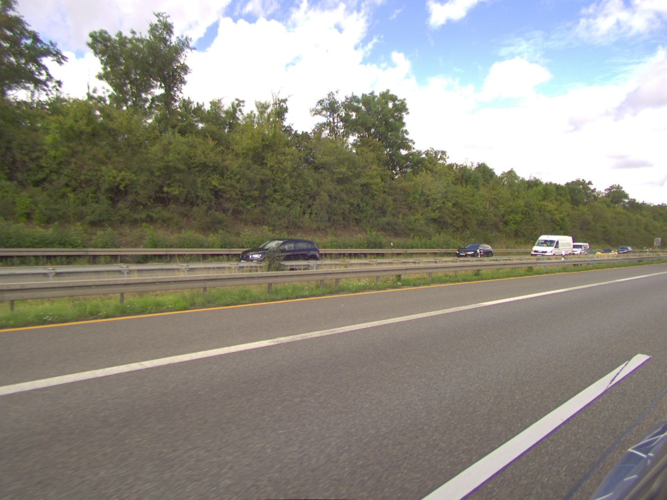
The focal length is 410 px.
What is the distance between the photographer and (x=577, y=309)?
10056 mm

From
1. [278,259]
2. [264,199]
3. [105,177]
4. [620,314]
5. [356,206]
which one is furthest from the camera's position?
[356,206]

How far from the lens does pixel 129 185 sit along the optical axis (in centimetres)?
2406

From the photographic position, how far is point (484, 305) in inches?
413

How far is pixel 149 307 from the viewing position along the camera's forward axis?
905 cm

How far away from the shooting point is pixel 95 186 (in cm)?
2334

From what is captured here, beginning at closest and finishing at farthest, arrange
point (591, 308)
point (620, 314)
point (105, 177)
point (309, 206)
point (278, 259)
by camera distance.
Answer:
point (620, 314) → point (591, 308) → point (278, 259) → point (105, 177) → point (309, 206)

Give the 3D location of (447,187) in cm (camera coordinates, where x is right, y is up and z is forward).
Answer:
(1351, 716, 4997)

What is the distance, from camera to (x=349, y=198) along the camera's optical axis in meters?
37.1

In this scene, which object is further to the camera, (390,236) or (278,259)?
(390,236)

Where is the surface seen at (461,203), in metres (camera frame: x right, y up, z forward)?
(15.75, 5.53, 52.19)

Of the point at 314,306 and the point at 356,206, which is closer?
the point at 314,306

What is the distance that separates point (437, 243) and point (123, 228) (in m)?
28.9

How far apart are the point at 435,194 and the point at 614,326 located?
39572mm

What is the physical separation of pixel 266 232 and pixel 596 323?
71.3ft

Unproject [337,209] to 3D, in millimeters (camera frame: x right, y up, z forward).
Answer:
(276, 3354, 35951)

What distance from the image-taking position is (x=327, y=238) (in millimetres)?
33851

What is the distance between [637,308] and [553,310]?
7.02 ft

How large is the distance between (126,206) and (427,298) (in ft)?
64.0

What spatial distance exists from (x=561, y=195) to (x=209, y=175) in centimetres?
7274

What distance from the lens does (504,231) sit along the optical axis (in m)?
59.1

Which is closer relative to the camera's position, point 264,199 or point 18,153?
point 18,153

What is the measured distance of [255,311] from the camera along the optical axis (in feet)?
30.0
